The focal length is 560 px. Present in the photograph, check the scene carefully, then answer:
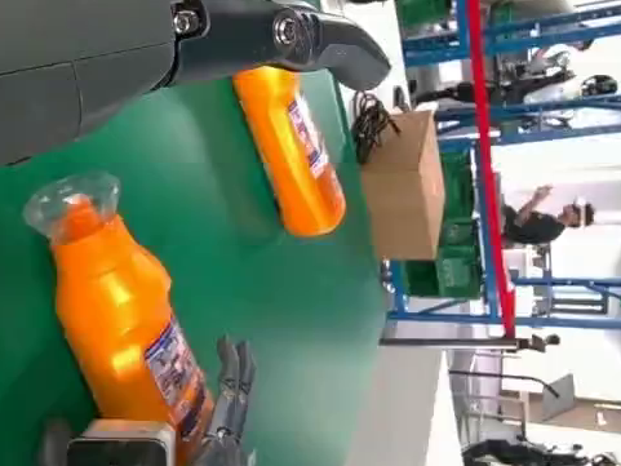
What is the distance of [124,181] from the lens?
418mm

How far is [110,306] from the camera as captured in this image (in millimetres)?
332

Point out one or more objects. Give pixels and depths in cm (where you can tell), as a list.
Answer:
- orange bottle [128,322]: 33.7 cm
- cardboard box [404,185]

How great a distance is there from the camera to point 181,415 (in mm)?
369

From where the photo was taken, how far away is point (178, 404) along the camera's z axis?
0.367 m

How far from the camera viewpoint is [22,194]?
328 millimetres

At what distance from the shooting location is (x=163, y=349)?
1.172ft
